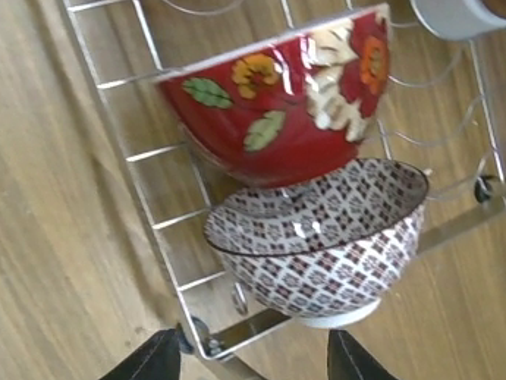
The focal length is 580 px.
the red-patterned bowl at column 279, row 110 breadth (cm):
9
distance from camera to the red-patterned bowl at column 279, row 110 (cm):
23
